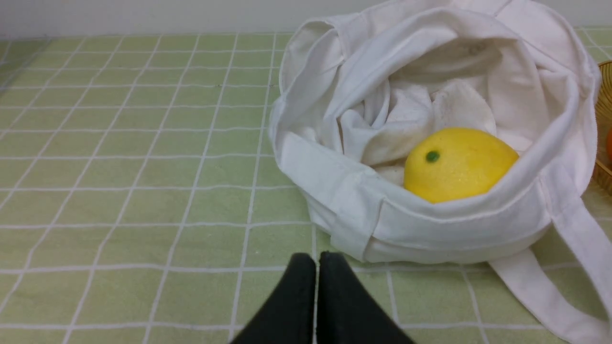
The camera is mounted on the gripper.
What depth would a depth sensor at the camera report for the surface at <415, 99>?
30.4 cm
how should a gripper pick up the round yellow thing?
gently, around its sides
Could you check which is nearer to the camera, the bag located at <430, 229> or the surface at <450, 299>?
the bag located at <430, 229>
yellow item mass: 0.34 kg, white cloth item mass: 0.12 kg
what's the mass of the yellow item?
0.34 kg
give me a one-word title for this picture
tote
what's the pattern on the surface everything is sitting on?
a grid of pale lines on green
